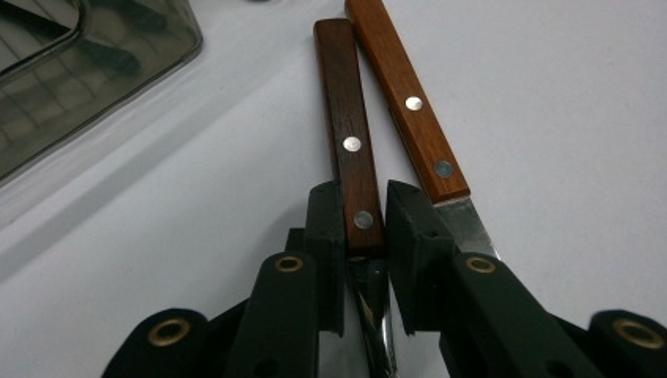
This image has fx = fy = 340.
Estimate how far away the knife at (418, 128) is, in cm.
11.6
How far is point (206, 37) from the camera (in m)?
0.147
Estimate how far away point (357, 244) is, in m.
0.088
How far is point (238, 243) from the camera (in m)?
0.110
